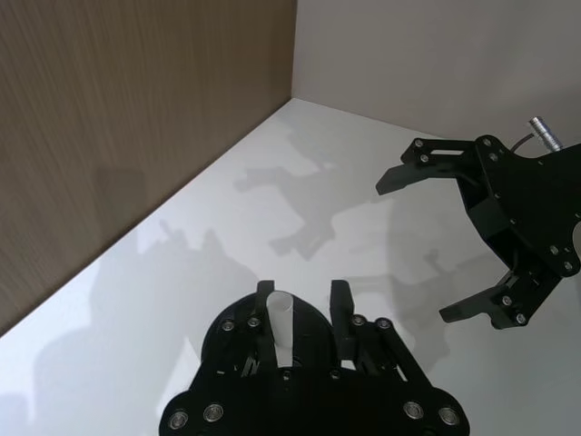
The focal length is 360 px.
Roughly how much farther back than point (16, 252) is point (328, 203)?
0.189 meters.
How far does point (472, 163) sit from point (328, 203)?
0.294 meters.
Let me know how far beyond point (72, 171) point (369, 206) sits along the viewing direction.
0.164 meters.
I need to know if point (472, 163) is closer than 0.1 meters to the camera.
No.
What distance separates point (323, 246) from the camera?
0.437 meters.
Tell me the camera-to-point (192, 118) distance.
0.481 meters.
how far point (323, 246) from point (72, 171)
0.279 meters.
